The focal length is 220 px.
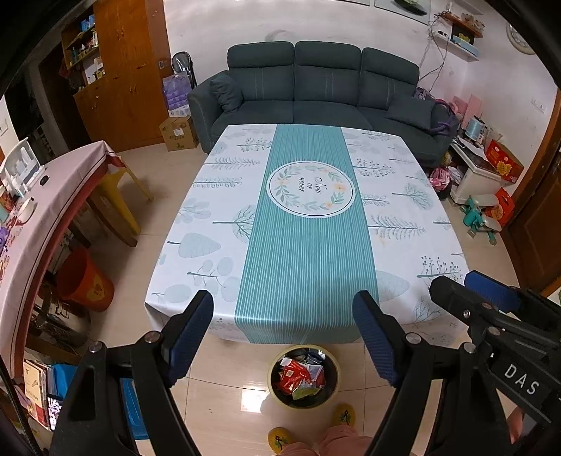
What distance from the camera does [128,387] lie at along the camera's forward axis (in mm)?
573

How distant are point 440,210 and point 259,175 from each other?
1.561 ft

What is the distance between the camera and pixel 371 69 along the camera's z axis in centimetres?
141.2

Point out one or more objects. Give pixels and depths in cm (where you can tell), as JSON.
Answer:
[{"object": "orange bucket", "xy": [86, 281]}, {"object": "round bin", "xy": [303, 377], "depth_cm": 64.0}, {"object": "wooden cabinet", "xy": [123, 69]}, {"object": "wreath medallion", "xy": [310, 187], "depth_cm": 49.2}, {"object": "dark three-seat sofa", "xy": [316, 90], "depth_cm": 161.1}, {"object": "side table", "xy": [52, 196]}]

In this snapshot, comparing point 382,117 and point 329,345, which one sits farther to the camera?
point 382,117

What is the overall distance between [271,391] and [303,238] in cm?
51.4

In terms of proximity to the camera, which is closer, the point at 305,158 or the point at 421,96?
the point at 305,158

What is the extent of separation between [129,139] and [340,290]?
9.151ft

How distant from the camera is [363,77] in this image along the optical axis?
1.478 m

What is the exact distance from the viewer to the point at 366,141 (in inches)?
25.39

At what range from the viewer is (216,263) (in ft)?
1.216

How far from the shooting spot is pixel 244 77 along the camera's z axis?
5.096 ft

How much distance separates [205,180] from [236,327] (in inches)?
14.23

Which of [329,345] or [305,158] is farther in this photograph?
[329,345]

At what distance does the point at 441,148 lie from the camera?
1.295 meters

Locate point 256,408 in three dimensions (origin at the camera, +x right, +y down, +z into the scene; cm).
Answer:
(-10.3, 74.7, 66.9)

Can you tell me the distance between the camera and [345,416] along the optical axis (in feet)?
1.940

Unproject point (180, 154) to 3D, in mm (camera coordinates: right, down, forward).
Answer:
(-961, -720, 1865)
